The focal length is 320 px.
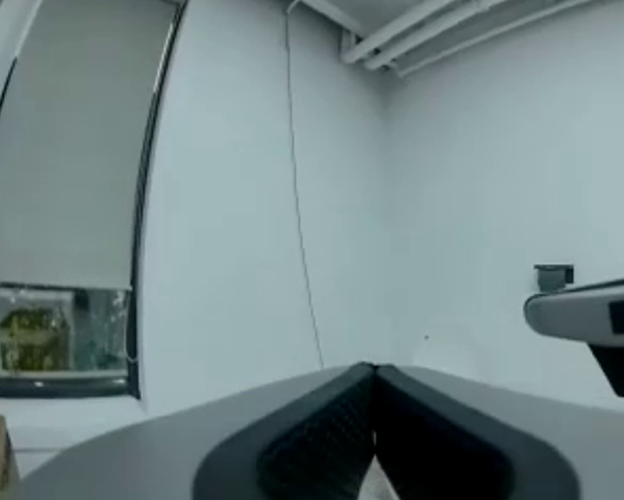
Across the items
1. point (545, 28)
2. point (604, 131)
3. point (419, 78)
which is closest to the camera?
point (604, 131)

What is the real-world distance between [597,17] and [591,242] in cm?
124.7

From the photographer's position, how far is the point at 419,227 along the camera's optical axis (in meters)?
1.96

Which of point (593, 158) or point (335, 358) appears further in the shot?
point (335, 358)

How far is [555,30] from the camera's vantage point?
120.7 cm

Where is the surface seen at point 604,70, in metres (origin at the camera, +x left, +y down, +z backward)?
(-1.450, -0.885, -1.036)

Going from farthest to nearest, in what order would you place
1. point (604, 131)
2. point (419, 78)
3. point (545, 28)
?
point (419, 78) → point (545, 28) → point (604, 131)

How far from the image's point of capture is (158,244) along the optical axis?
4.374 ft

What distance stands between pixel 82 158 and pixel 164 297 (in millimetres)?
719

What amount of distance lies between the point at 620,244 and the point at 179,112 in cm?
214.8

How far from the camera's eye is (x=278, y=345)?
1.63m

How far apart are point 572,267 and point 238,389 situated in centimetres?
168.7

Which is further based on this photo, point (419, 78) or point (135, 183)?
point (419, 78)

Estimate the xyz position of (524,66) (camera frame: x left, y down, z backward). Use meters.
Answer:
(-1.193, -1.044, -1.379)

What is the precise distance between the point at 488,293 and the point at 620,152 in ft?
3.29

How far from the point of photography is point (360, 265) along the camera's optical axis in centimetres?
196.5

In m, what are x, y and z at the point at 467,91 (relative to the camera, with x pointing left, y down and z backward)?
(-0.955, -0.989, -1.676)

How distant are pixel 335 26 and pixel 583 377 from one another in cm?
263.0

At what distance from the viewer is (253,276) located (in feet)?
5.16

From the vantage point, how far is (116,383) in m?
1.44

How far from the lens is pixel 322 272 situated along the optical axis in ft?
5.92

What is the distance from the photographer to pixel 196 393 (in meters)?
1.38

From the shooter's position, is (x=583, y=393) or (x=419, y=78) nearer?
(x=583, y=393)
